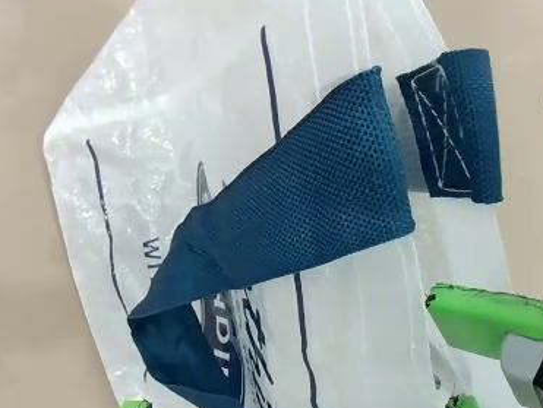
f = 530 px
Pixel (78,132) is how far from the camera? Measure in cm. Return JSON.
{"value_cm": 33.3}
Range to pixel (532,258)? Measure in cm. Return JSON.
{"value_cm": 62.4}
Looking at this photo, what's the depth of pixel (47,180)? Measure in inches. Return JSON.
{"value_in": 12.9}
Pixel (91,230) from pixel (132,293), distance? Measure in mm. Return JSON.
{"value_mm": 50}
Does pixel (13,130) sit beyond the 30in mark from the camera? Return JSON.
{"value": false}
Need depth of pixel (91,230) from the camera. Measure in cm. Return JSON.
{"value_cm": 33.9}
